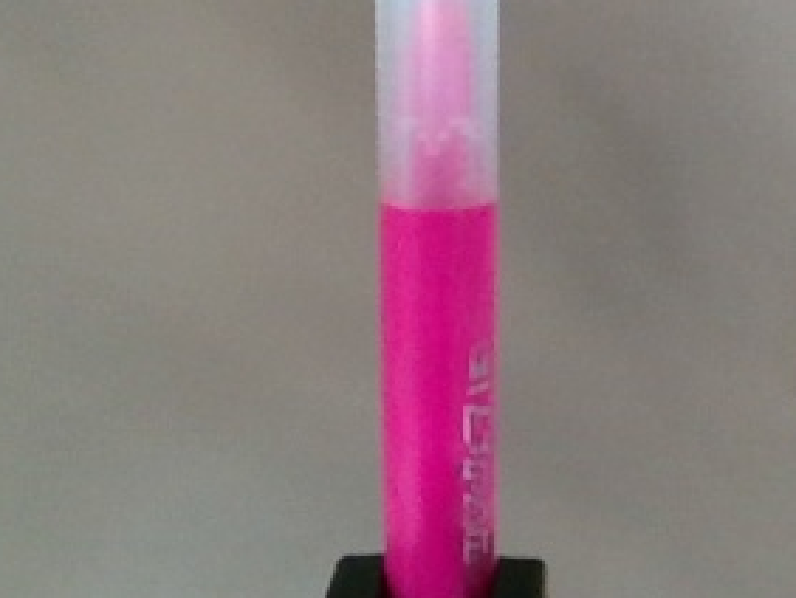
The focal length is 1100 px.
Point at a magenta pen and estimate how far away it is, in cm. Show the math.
Location: (438, 365)
Edge pixels: (382, 399), (495, 399)
Size in the image = 495 − 382 = 113 px
Real size ≈ 1.4 cm
Distance = focal length × real size ÷ size in the image = 1100 × 1.4 ÷ 113 = 13.6 cm
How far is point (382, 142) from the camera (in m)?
0.136
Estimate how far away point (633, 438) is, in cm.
39.0
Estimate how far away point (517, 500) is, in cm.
40.4
